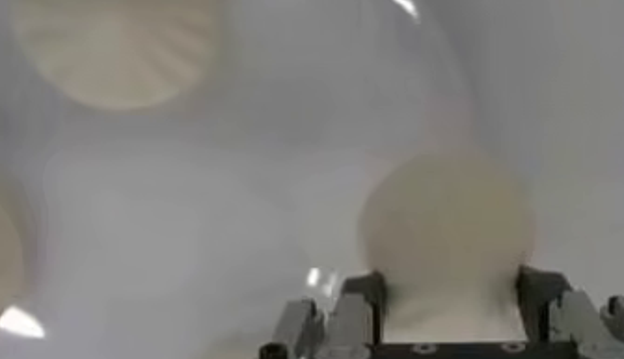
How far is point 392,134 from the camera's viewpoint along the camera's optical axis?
11.96 inches

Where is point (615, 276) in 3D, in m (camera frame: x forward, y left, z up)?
(0.352, -0.185, -0.060)

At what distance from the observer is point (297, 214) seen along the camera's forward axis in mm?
301

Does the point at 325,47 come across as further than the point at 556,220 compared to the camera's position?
No

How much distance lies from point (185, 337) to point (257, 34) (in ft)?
0.465

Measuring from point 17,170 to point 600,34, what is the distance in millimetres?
301

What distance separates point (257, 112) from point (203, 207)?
0.162 ft

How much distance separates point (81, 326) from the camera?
11.32 inches

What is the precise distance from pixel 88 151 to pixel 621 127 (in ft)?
0.933

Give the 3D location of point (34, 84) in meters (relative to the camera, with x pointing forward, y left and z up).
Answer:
(0.271, 0.111, 0.039)

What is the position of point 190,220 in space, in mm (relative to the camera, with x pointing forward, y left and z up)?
(292, 53, -18)

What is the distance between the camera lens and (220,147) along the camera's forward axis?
0.290 meters

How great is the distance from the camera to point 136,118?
281 mm

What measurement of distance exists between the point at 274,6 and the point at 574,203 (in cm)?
20.1

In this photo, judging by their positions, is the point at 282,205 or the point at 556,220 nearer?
the point at 282,205

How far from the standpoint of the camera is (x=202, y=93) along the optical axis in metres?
0.285

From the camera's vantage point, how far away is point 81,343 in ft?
0.946

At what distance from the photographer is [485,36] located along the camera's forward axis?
12.40 inches

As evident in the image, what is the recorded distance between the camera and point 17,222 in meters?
0.276

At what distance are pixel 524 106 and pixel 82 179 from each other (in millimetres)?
220

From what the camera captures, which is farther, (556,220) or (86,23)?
(556,220)
